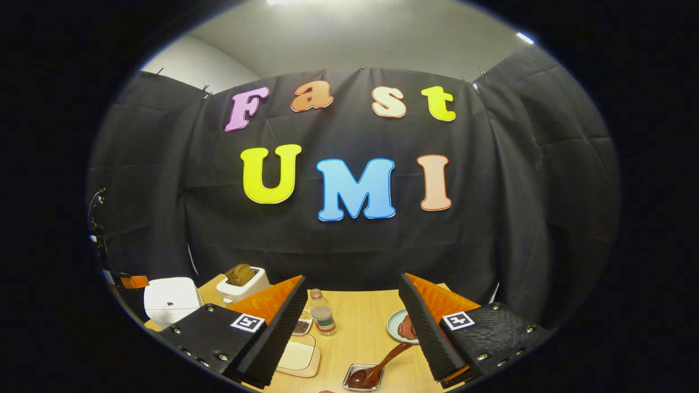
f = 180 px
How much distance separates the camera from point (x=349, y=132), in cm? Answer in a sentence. Looking through the camera, point (x=349, y=132) is about 86.5 centimeters away.
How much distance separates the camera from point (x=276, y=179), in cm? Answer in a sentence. Looking through the camera, point (x=276, y=179) is about 86.3 centimeters away.
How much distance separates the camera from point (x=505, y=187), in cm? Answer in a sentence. Looking through the camera, point (x=505, y=187) is about 71.3 centimeters away.
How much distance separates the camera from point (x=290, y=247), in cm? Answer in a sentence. Looking through the camera, point (x=290, y=247) is about 83.5 centimeters away.
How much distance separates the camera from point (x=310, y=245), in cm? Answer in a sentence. Looking through the camera, point (x=310, y=245) is about 83.4 centimeters away.
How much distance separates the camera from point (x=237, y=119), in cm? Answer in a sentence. Looking through the camera, point (x=237, y=119) is about 83.8 centimeters away.
